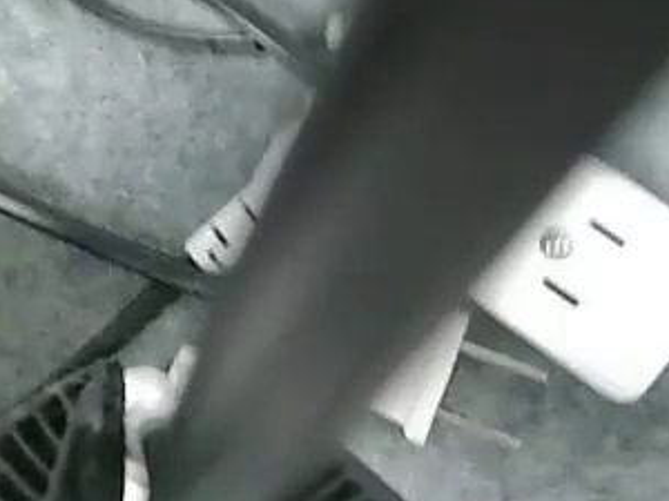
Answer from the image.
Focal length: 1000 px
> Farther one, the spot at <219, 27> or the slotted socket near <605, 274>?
The spot at <219, 27>, it's more distant.
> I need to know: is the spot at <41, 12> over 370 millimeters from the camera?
no
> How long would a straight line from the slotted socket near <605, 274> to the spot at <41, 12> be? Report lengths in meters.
Just about 0.122 meters.
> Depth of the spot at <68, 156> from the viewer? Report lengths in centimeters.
Around 19.8 centimeters.
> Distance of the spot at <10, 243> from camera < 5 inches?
no
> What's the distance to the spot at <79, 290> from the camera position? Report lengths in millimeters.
That's 193 millimeters.
